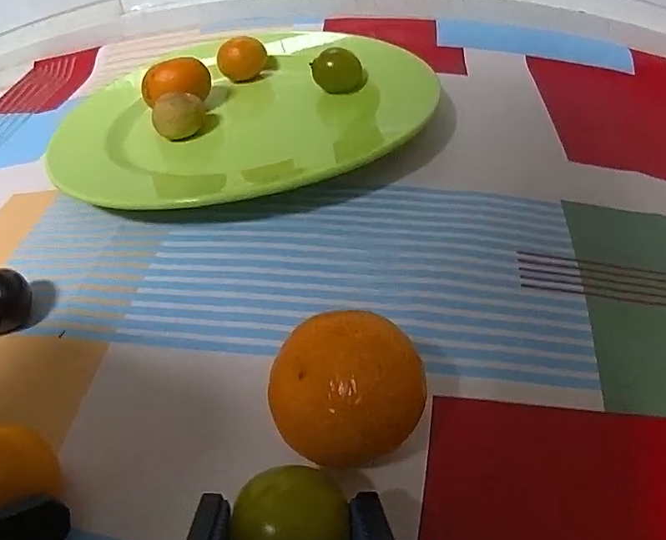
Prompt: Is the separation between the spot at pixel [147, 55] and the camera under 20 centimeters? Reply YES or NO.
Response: NO

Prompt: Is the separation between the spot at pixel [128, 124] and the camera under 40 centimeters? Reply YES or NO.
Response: YES

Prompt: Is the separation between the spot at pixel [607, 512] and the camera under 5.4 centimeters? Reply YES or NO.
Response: NO

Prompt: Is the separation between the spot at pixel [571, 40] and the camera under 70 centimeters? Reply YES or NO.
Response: YES

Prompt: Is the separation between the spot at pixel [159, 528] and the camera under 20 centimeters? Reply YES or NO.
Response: YES

